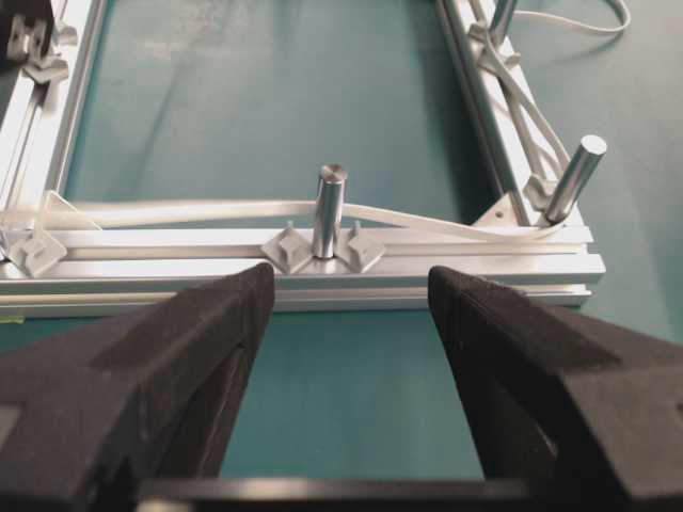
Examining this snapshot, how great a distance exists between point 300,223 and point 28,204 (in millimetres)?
134

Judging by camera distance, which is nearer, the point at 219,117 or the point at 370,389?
the point at 370,389

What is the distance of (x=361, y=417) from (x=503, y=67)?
23.6 centimetres

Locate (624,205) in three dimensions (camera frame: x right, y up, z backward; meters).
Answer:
(0.172, 0.027, -0.395)

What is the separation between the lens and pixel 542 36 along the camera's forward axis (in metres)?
0.49

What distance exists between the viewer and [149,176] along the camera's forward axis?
0.37 m

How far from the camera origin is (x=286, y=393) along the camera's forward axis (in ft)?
0.99

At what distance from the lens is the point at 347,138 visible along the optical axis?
1.338 ft

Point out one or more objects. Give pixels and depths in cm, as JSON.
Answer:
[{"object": "pin", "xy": [332, 211], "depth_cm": 29.0}]

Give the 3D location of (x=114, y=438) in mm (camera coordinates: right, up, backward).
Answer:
(-25, -22, -80)

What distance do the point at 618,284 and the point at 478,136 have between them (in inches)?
4.65

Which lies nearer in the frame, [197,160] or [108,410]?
[108,410]

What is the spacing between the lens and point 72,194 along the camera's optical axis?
359 millimetres

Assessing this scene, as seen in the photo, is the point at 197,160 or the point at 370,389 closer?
the point at 370,389

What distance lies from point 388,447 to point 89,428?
230mm

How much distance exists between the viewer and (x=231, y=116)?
410mm

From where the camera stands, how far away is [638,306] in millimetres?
350

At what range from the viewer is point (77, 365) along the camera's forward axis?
88 millimetres
